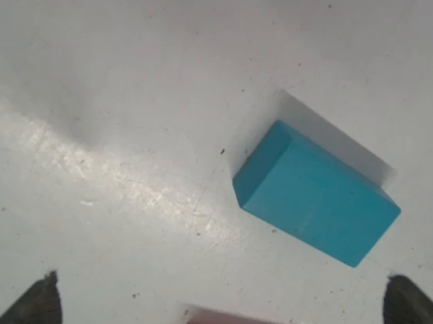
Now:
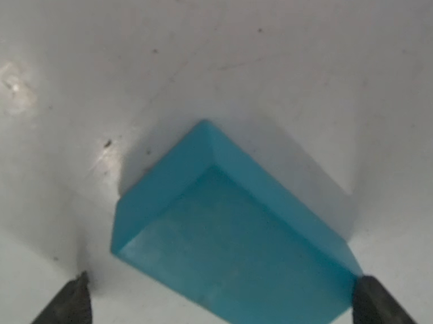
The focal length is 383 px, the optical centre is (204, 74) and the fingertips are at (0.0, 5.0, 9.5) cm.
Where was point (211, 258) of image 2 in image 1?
[296, 203]
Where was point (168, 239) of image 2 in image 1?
[271, 195]
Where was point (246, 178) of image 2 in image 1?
[308, 150]
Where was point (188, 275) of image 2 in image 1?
[287, 215]
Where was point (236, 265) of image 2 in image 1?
[315, 205]
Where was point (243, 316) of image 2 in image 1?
[321, 242]
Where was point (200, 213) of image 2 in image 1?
[286, 175]
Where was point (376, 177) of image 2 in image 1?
[391, 139]
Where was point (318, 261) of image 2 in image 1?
[362, 195]
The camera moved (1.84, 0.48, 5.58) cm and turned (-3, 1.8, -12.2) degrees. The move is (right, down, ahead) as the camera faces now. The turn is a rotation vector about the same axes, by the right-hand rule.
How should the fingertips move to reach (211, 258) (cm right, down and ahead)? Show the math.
Same point in image 1: (296, 203)
Lens distortion: small
With the camera's turn undone = (296, 203) rotated by (3, -1.8, 12.2) degrees = (256, 195)
Shift in y = 195 − 258 = -63 px
Pixels from centre = 195 − 74 = 121 px
Depth = (focal length × move down − pixels from centre × move ahead) / shift = (383 × 0.48 − 121 × 5.58) / (-63) = (183.84 − 675.18) / (-63) = -491.34 / (-63) = 7.8 cm
Right of the camera ≈ 0.1 cm
Down from the camera ≈ 3.5 cm
Offset = (right, down, depth) − fingertips = (0.1, 3.5, 7.8) − (0.0, 5.0, 9.5) = (0.1, -1.5, -1.7) cm
Would closing now pinch that exact spot? no
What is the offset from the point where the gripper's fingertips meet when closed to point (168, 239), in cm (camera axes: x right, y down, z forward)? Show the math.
Same point in image 1: (271, 195)
Lens distortion: small
With the camera's turn undone = (271, 195) rotated by (3, -1.8, 12.2) degrees = (233, 183)
Shift in x = 233 − 168 = 65 px
Pixels from centre = 233 − 204 = 29 px
Depth = (focal length × move right − pixels from centre × move ahead) / shift = (383 × 1.84 − 29 × 5.58) / 65 = (704.72 − 161.82) / 65 = 542.9 / 65 = 8.4 cm
Right of the camera ≈ -0.8 cm
Down from the camera ≈ 3.4 cm
Offset = (right, down, depth) − fingertips = (-0.8, 3.4, 8.4) − (0.0, 5.0, 9.5) = (-0.8, -1.6, -1.1) cm
Would closing now pinch that exact spot? no
